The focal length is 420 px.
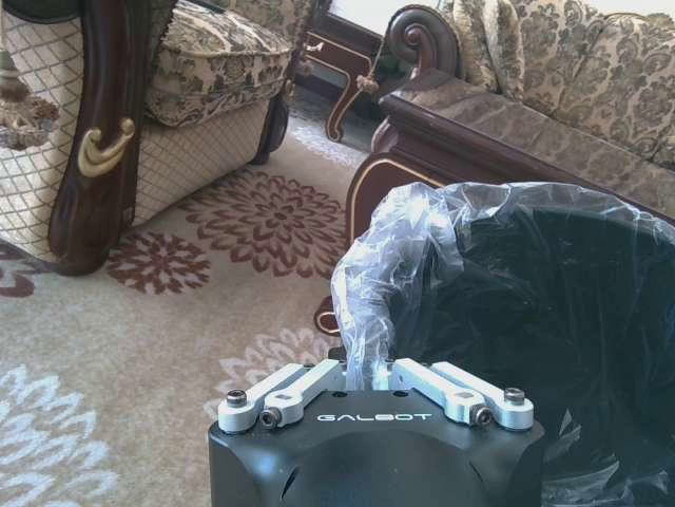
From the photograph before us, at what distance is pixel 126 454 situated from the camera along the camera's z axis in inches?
22.65

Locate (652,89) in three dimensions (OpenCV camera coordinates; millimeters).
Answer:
(1511, -818, 1985)

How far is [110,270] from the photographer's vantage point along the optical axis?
33.11 inches

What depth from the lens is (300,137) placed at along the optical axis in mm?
1886

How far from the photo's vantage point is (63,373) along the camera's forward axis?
25.07 inches

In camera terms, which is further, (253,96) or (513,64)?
(513,64)

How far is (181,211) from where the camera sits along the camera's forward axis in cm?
109.4

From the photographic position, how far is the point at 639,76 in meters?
1.98

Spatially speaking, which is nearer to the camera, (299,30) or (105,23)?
(105,23)

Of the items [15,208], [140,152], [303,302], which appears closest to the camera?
[15,208]

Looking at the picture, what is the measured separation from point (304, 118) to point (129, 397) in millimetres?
1761

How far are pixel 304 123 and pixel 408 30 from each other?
2.225ft

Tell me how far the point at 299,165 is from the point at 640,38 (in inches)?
68.72

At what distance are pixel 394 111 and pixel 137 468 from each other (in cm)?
63.2

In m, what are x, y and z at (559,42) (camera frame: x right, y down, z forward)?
(1.068, -1.046, 1.992)

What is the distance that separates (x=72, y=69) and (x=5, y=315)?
41.2 centimetres

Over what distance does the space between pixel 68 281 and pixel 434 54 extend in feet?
4.91

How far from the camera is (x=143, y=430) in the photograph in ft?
2.00

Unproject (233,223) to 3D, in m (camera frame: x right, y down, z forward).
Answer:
(-0.288, -0.097, 1.138)

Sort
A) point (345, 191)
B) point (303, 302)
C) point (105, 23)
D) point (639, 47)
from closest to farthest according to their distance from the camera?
point (105, 23) → point (303, 302) → point (345, 191) → point (639, 47)

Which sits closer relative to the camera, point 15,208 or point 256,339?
point 15,208

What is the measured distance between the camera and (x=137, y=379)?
26.45 inches

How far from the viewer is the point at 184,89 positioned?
0.78 metres
